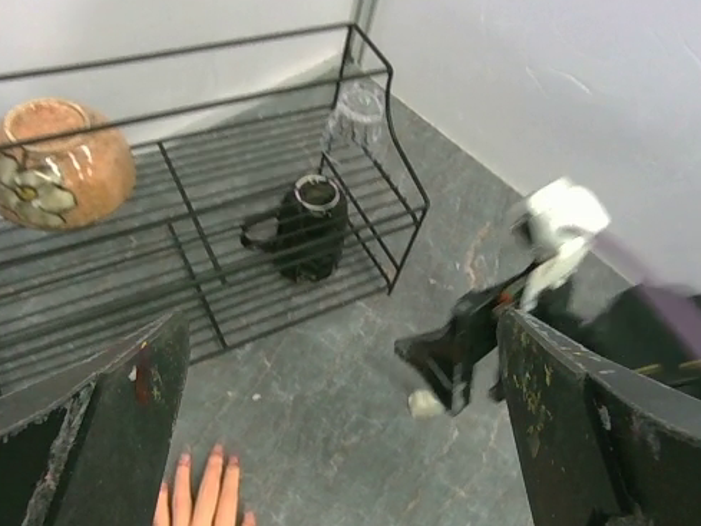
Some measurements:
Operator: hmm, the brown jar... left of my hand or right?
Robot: The side of the gripper that the brown jar is on is the left.
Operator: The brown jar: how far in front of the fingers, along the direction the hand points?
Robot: The approach depth from the fingertips to the brown jar is about 0.266 m.
